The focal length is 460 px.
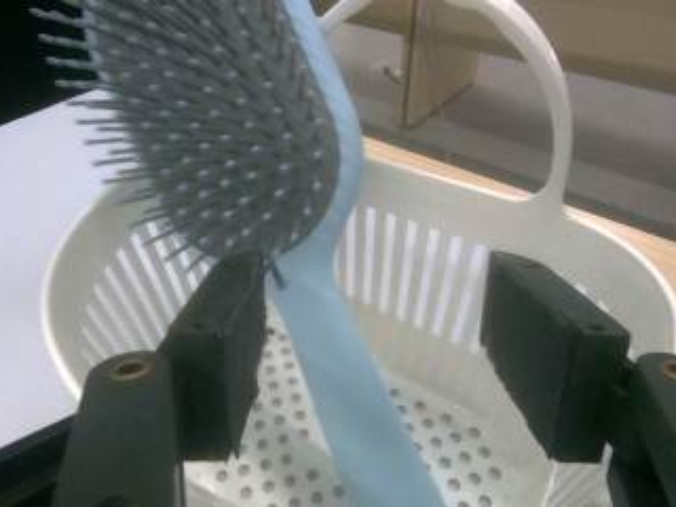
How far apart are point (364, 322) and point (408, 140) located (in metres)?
1.70

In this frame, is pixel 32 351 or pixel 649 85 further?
pixel 649 85

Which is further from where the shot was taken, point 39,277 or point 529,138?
point 529,138

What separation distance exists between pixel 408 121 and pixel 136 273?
1806 mm

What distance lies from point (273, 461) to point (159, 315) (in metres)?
0.07

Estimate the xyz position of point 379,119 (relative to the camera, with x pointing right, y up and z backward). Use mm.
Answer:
(174, 569, -1949)

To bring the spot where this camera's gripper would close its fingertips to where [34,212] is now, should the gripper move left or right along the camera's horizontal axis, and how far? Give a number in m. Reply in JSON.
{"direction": "left", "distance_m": 0.216}

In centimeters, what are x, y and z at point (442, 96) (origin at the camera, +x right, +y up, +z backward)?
(44.4, 67.0, -195.4)

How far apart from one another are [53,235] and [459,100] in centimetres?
201.6

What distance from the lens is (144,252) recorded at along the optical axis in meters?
0.17

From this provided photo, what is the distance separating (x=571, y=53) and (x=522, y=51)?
1565mm

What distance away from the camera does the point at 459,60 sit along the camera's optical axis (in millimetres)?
1938

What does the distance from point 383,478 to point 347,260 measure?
0.330 feet

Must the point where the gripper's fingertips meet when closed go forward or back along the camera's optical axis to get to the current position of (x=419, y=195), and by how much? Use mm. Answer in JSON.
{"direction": "forward", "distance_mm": 41}

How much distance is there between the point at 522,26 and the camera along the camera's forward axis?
0.10 m

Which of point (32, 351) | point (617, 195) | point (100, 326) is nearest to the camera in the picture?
point (100, 326)

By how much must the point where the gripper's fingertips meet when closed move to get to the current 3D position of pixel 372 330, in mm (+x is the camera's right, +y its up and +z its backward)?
(8, -28, -92)

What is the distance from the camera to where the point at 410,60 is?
167.8 cm

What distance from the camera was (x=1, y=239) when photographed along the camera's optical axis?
0.29 meters

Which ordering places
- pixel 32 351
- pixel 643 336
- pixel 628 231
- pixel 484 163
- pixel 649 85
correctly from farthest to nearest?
pixel 484 163, pixel 649 85, pixel 628 231, pixel 32 351, pixel 643 336

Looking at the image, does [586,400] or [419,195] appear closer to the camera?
[586,400]

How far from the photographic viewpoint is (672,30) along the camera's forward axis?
3.964 feet

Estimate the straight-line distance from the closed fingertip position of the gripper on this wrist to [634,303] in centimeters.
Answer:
6.8

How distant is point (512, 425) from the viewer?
18.6 cm

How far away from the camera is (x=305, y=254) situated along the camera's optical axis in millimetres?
113

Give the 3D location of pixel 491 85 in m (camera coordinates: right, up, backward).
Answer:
(0.715, 0.786, -2.147)

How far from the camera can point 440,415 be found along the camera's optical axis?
0.644ft
